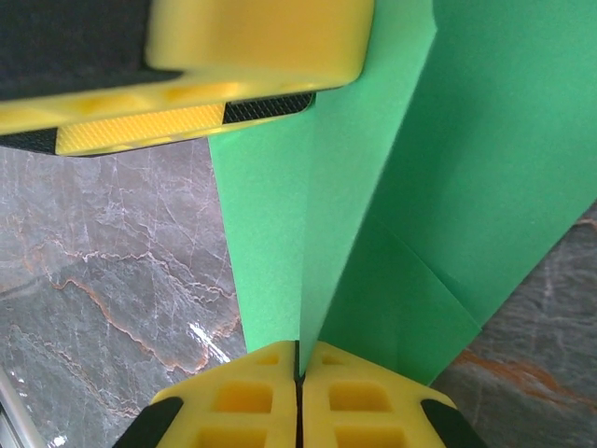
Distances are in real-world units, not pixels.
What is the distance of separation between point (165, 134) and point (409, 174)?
0.184 feet

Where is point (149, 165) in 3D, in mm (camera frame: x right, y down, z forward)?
(-56, -20, 133)

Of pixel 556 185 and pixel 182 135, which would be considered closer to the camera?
pixel 556 185

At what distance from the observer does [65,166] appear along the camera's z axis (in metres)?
0.169

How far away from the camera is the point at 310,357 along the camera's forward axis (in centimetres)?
7.8

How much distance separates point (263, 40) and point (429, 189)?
0.050 metres

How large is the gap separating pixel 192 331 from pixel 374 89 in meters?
0.101

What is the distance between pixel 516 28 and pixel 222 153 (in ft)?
0.257

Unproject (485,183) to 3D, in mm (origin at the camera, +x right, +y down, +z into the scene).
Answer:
(36, -7, 72)

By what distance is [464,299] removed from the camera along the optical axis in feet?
0.249

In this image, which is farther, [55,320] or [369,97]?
[55,320]

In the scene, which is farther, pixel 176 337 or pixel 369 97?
pixel 176 337

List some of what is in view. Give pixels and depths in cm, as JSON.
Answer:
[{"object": "paper", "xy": [466, 168], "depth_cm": 7.3}]

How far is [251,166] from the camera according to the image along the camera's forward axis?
0.104 metres

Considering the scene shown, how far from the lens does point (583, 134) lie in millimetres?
63

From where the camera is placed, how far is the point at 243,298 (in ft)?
0.360

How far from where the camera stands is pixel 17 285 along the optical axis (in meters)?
0.211

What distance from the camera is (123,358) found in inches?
5.97
